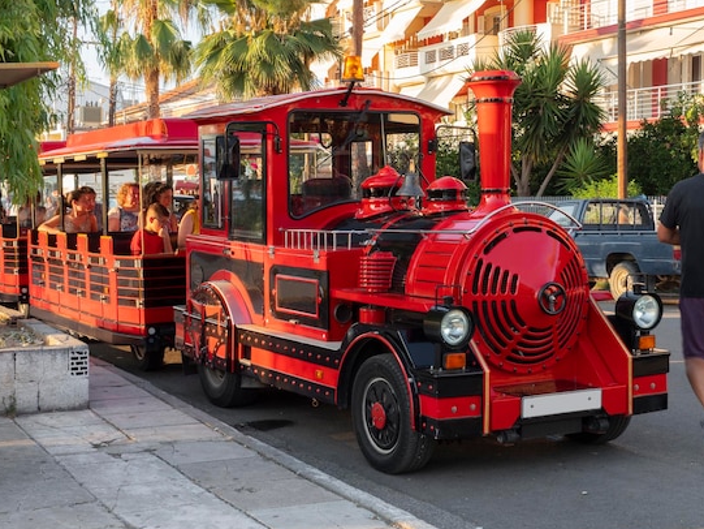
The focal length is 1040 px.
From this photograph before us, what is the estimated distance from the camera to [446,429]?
20.1 feet

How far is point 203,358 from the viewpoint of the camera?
9.01 metres

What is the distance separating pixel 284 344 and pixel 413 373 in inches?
68.6

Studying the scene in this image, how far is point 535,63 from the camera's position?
25.0 m

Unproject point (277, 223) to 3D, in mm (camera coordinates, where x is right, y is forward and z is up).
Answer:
(-580, 8109, 321)

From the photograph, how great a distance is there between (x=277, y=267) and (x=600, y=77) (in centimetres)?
1825

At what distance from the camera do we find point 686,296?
22.3ft

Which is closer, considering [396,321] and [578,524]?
[578,524]

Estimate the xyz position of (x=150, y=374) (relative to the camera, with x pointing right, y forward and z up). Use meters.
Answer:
(-2.11, 10.85, -1.15)

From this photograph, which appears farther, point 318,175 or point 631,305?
point 318,175

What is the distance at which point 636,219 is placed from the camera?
1708 cm

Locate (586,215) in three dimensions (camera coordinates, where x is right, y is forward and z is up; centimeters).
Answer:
(381, 1695, 80)

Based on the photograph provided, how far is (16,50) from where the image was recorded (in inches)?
359

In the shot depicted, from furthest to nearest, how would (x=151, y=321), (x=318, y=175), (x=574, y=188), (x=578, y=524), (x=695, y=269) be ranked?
1. (x=574, y=188)
2. (x=151, y=321)
3. (x=318, y=175)
4. (x=695, y=269)
5. (x=578, y=524)

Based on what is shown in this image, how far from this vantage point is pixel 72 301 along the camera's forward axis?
12.2 m

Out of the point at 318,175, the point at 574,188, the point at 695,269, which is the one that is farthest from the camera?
the point at 574,188

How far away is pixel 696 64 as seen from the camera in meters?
28.1

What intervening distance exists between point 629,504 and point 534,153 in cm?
1889

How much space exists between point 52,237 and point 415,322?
7648mm

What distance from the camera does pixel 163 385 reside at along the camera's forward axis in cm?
1024

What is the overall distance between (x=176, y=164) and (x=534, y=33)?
18.7m

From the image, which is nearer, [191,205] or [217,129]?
[217,129]

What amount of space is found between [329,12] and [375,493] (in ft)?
124
